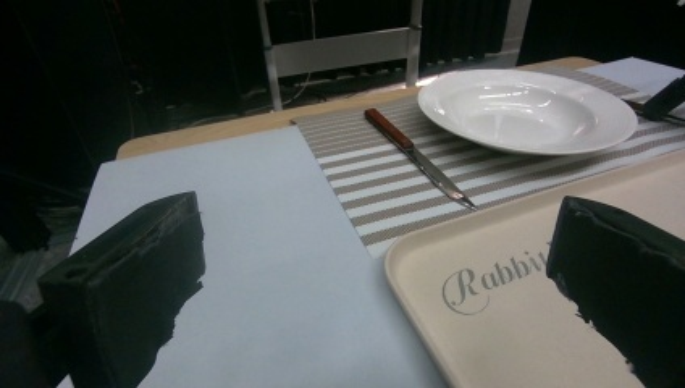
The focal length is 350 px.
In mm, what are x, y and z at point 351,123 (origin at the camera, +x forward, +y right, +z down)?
(430, 11, -87)

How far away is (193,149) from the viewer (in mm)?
397

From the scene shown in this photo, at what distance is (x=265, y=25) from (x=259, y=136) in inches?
53.68

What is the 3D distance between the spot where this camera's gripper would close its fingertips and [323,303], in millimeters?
132

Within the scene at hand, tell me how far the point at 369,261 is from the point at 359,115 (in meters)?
0.24

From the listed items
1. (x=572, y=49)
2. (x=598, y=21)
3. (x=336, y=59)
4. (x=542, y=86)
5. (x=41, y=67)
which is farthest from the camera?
(x=336, y=59)

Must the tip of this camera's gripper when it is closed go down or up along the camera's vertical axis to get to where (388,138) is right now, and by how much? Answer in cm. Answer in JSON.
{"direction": "up", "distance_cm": 7.0}

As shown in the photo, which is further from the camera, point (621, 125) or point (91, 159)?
point (91, 159)

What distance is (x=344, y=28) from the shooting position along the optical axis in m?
2.02

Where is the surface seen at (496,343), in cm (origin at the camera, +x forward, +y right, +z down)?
(19.7, 8.7, 8.4)

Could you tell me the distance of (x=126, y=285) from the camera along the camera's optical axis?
0.06 meters

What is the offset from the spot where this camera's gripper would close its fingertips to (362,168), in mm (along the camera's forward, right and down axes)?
(235, 10, -33)

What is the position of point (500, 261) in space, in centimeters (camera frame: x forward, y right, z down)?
(24.4, 11.0, 4.6)

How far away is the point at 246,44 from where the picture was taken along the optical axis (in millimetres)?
2015

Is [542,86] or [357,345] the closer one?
[357,345]

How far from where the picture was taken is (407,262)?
246 mm

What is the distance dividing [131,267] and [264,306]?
175mm

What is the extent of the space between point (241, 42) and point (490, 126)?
194.0cm

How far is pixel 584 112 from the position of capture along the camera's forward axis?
37.8cm

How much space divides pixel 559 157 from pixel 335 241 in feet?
0.81

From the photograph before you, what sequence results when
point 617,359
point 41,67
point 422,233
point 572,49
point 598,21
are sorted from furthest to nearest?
1. point 572,49
2. point 598,21
3. point 41,67
4. point 422,233
5. point 617,359

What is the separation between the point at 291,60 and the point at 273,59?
0.09 meters

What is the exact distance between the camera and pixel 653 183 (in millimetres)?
306

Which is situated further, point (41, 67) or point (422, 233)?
point (41, 67)

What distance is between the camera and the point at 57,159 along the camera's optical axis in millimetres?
1161

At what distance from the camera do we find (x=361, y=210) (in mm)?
298

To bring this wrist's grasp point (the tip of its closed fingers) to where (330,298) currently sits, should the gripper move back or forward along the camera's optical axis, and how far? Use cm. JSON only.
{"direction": "forward", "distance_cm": 11.7}
